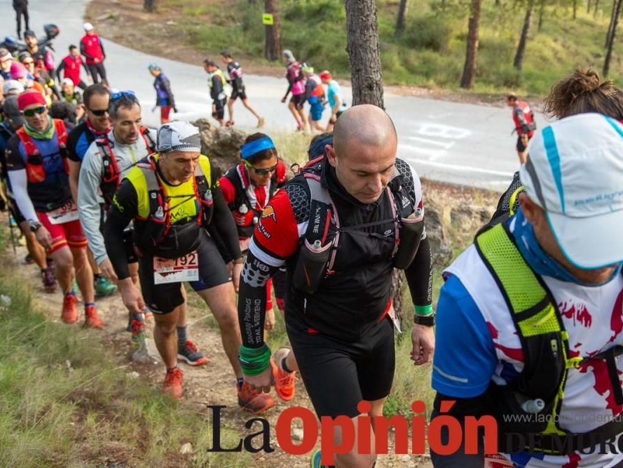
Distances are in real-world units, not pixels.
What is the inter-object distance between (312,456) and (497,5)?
2485cm

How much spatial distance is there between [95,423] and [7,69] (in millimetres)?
11123

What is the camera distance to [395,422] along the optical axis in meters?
3.83

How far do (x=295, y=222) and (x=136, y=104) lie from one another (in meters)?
2.69

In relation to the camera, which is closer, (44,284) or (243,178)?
(243,178)

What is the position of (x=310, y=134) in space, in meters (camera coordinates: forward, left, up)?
(13.72, 0.03, 2.15)

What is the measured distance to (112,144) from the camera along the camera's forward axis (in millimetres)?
5020

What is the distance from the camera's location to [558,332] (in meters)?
1.75

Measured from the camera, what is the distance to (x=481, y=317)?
1.77 metres

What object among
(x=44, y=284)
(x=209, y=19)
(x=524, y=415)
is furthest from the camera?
(x=209, y=19)

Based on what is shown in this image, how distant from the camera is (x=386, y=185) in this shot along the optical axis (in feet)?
9.84

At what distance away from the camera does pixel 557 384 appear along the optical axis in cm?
182

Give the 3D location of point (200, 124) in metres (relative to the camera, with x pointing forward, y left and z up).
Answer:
(8.57, 1.50, 1.47)

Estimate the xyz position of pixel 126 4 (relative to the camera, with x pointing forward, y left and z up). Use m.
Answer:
(34.78, 10.10, 12.52)

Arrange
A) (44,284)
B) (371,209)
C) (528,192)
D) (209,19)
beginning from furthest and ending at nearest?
(209,19)
(44,284)
(371,209)
(528,192)

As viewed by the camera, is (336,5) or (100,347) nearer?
(100,347)

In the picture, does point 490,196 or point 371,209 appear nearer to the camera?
point 371,209

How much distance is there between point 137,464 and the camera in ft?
12.4

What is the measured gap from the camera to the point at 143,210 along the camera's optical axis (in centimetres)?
422

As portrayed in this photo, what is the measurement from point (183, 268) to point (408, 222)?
2.02 metres

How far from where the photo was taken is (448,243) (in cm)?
706

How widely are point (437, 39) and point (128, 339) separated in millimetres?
26964

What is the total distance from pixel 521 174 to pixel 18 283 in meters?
6.19
